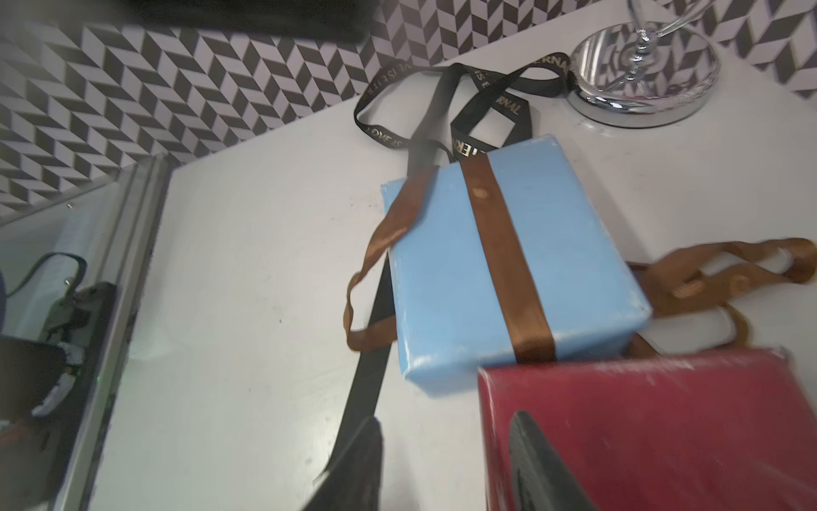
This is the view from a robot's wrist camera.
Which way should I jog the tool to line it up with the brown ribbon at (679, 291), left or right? right
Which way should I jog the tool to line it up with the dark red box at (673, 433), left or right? right
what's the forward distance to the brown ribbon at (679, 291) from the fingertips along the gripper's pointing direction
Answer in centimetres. 12.0
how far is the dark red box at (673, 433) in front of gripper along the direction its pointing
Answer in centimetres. 1.4
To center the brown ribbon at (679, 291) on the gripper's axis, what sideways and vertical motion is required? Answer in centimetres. right 18.2 and down 2.3
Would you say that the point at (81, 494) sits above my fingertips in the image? no
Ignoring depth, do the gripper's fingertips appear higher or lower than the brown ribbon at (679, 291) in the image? lower
